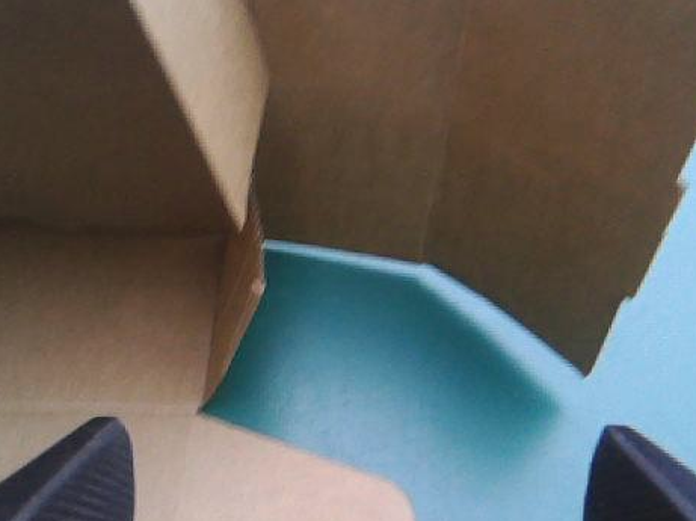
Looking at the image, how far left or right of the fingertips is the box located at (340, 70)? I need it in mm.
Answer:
left by 7 millimeters
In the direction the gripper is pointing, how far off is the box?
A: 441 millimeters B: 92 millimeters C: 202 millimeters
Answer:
C
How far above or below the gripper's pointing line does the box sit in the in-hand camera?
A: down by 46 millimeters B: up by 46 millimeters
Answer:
B
